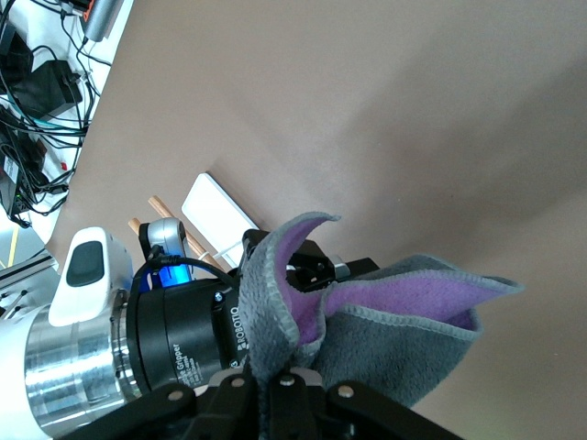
[request] Next, the distance between the surface at (61, 72) and the surface at (541, 225).
[reply] 85.5 cm
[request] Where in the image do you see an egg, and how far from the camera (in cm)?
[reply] egg not visible
[request] Is the gap between the camera and the towel at (404, 349) smaller than 7 cm? (yes/no)
[reply] no
